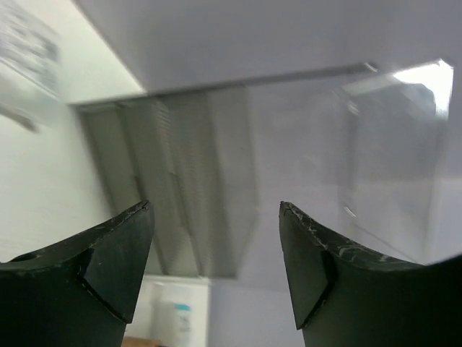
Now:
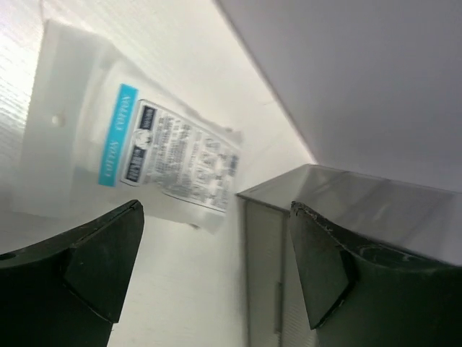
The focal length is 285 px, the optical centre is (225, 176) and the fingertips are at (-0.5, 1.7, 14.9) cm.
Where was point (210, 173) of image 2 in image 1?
[25, 44]
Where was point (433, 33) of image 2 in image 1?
out of view
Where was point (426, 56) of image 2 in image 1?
out of view
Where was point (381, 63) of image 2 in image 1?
out of view
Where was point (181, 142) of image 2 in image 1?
out of view
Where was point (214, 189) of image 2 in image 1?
[35, 64]
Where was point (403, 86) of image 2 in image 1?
out of view
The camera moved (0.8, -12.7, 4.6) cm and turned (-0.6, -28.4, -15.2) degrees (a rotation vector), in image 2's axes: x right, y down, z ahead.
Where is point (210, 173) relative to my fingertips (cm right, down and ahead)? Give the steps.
In image 1: (25, 44)
Lens distortion: small
Without the rotation = (25, 44) rotated by (0.6, 28.4, 15.2) degrees = (223, 37)
Disparity in y = 37 - 173 = -136 px
Pixels from centre = 37 - 176 = -139 px
Depth = (focal length * move down - pixels from centre * move ahead) / disparity = (285 * (-12.7) - (-139) * 4.6) / (-136) = (-3619.5 - (-639.4)) / (-136) = -2980.1 / (-136) = 21.9 cm
Right of the camera = (x - centre x) * depth / focal length = (210 - 225) * 21.9 / 285 = -1.2 cm
Down from the camera = (y - centre y) * depth / focal length = (173 - 176) * 21.9 / 285 = -0.2 cm
From the fingertips = (right, down, depth) - fingertips = (-1.2, -0.2, 21.9) - (-0.5, 1.7, 14.9) = (-0.7, -1.9, 7.0) cm
Would closing now pinch that exact spot? no
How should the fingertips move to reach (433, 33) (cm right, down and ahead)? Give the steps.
In image 1: out of view, so can't triangulate
Depth: about 18.4 cm
Right of the camera: about 13.6 cm
Down from the camera: about -9.3 cm
From the fingertips = (right, down, depth) - fingertips = (13.6, -9.3, 18.4) - (-0.5, 1.7, 14.9) = (14.1, -11.0, 3.5) cm
Would closing now pinch that exact spot? no
